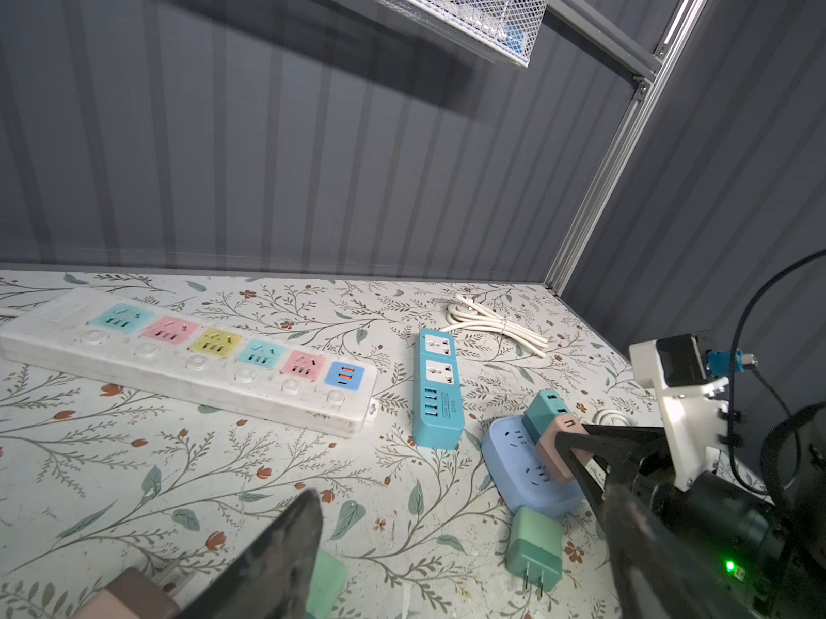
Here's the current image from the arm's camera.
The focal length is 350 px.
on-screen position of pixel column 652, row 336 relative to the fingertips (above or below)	Above.
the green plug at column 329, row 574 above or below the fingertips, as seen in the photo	Below.
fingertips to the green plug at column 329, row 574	Left: 8.6 cm, down: 16.1 cm and forward: 7.1 cm.
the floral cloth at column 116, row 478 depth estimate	25.5 cm.
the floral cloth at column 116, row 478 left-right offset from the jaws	Left: 25.2 cm.
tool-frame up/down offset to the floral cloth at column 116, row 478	Down: 13.0 cm.
